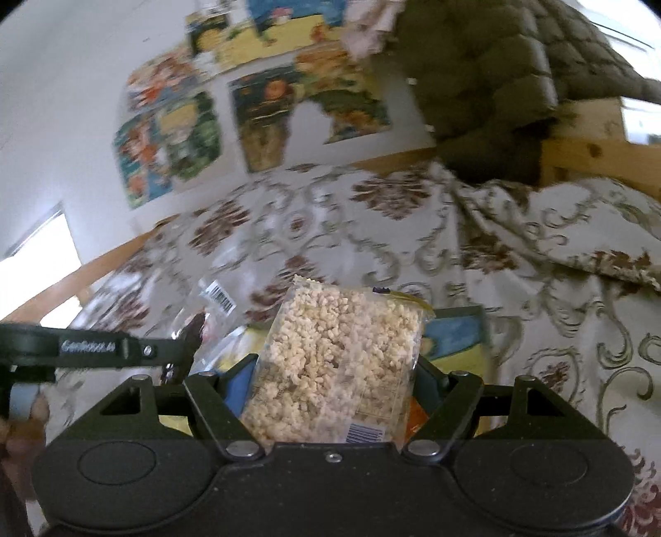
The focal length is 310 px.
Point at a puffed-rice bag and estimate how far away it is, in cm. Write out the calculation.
Location: (337, 355)
Edges: (258, 357), (413, 386)
Size in pixels = √((413 - 258)² + (386 - 357)²) = 158 px
Physical size ≈ 6.7 cm
Distance = focal length · physical size / size in pixels = 310 · 6.7 / 158 = 13.1 cm
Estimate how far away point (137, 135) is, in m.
0.964
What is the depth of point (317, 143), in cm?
99.5
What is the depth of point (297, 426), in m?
0.108
